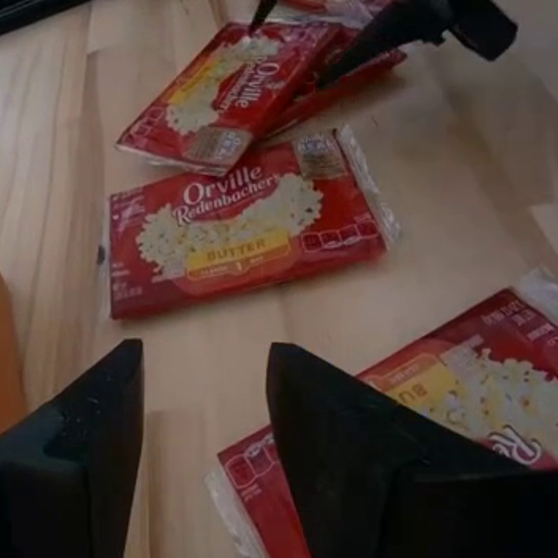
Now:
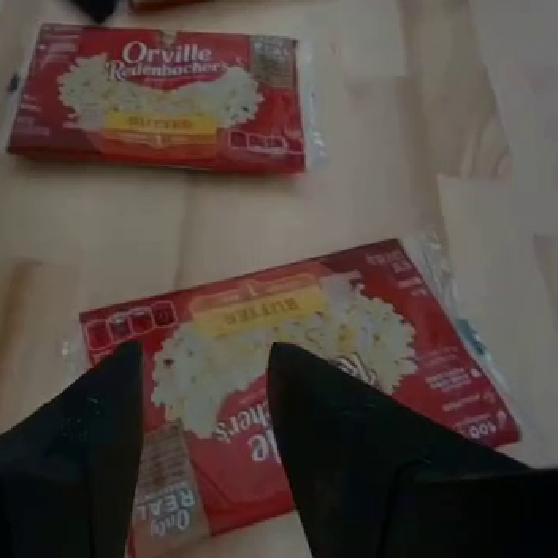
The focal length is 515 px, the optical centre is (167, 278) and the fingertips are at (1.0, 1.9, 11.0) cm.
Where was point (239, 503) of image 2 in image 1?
out of view
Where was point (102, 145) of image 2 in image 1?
[190, 287]
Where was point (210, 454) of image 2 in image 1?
out of view
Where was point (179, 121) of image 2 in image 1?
[252, 242]
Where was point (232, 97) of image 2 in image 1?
[293, 203]
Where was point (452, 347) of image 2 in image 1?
out of view
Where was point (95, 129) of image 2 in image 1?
[181, 274]
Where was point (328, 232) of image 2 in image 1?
[432, 303]
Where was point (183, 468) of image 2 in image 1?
out of view
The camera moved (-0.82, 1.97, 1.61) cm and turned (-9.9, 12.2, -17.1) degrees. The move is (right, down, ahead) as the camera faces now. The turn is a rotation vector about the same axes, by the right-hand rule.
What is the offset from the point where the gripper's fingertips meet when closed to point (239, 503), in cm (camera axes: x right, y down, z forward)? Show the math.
Same point in image 1: out of view, so can't triangulate
Estimated depth ~ 18.1 cm
Right of the camera = (x - centre x) * depth / focal length = (239 - 167) * 18.1 / 515 = 2.5 cm
Down from the camera = (y - centre y) * depth / focal length = (503 - 278) * 18.1 / 515 = 7.9 cm
From the fingertips = (right, down, depth) - fingertips = (2.5, 7.9, 18.1) - (1.0, 1.9, 11.0) = (1.5, 6.0, 7.1) cm
Between the fingers? no
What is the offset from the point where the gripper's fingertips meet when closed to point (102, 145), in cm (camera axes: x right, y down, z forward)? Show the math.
Same point in image 1: (190, 287)
Lens distortion: small
With the camera's turn undone = (190, 287) rotated by (9.9, -12.2, 17.1) degrees = (90, 188)
Shift in y = 188 - 145 = 43 px
Pixels from centre = 188 - 278 = -90 px
Depth = (focal length * move down - pixels from centre * move ahead) / shift = (515 * 1.97 - (-90) * 1.61) / 43 = (1014.55 - (-144.9)) / 43 = 1159.45 / 43 = 27.0 cm
Right of the camera = (x - centre x) * depth / focal length = (102 - 167) * 27.0 / 515 = -3.4 cm
Down from the camera = (y - centre y) * depth / focal length = (145 - 278) * 27.0 / 515 = -7.0 cm
From the fingertips = (right, down, depth) - fingertips = (-3.4, -7.0, 27.0) - (1.0, 1.9, 11.0) = (-4.4, -8.9, 16.0) cm
Between the fingers? no
